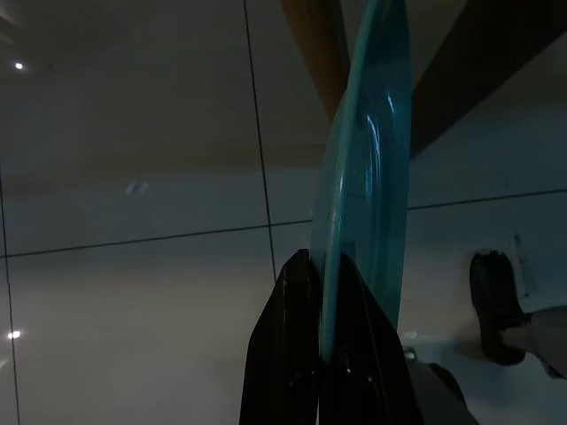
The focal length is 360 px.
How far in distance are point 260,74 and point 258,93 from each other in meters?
0.039

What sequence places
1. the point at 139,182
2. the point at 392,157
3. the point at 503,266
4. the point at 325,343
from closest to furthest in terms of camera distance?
1. the point at 325,343
2. the point at 392,157
3. the point at 503,266
4. the point at 139,182

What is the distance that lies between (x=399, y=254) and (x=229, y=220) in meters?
0.518

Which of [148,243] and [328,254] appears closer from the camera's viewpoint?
[328,254]

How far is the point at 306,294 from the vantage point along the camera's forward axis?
0.081 metres

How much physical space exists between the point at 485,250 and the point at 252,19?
25.14 inches

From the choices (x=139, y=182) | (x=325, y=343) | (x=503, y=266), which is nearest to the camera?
(x=325, y=343)

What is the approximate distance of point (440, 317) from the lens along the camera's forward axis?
0.637 meters

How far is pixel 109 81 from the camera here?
2.777ft

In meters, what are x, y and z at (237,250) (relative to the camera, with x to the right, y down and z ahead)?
(-0.095, 0.076, 0.690)

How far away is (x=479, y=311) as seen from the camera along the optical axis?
0.617 metres

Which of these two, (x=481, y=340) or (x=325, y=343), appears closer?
(x=325, y=343)

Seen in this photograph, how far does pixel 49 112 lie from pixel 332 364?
102.5 centimetres

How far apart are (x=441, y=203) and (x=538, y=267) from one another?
0.656 ft

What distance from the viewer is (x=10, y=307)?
76.3cm

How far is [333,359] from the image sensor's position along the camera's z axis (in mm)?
69

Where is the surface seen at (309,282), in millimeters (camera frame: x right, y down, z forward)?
(5, 17, 84)

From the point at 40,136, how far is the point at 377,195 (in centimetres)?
94.7

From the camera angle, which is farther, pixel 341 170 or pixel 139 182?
pixel 139 182

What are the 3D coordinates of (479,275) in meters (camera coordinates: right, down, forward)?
(0.336, 0.114, 0.617)

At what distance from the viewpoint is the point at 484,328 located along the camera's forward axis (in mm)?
609

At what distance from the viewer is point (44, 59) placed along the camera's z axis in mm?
867

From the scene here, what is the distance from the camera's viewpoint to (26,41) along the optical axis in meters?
0.871
